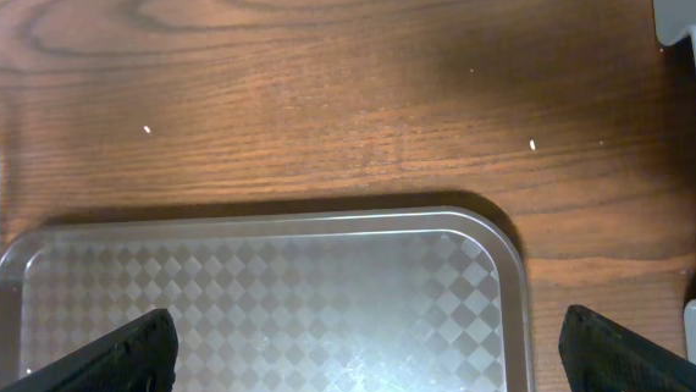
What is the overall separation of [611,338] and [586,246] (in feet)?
0.621

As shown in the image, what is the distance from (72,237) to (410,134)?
289 mm

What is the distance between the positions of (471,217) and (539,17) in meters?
0.141

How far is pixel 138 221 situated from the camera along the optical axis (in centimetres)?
31.8

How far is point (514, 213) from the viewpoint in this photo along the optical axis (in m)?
0.251

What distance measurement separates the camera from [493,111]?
0.260 m

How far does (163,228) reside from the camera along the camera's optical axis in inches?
12.22

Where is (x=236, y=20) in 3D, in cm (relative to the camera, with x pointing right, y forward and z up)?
(-8.8, 31.5, 13.9)

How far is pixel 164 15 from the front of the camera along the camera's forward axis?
333 mm

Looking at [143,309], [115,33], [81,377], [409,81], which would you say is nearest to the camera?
[81,377]

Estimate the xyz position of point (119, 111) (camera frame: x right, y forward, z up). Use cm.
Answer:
(-19.2, 33.6, 7.1)

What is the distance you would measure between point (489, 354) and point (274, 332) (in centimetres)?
14.6

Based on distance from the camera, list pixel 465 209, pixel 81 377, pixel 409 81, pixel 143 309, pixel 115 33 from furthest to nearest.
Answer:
pixel 115 33, pixel 143 309, pixel 409 81, pixel 465 209, pixel 81 377

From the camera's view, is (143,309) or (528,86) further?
(143,309)

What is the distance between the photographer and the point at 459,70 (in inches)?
10.54

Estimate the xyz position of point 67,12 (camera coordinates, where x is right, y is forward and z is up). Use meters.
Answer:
(-0.251, 0.360, 0.164)

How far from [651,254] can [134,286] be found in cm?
36.2

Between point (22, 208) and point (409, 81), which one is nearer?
point (409, 81)

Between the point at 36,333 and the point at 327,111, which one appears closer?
the point at 327,111

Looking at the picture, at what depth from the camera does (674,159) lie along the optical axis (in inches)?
9.09

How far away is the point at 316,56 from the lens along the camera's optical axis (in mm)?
295

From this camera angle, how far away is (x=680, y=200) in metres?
0.228

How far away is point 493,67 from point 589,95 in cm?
6.2
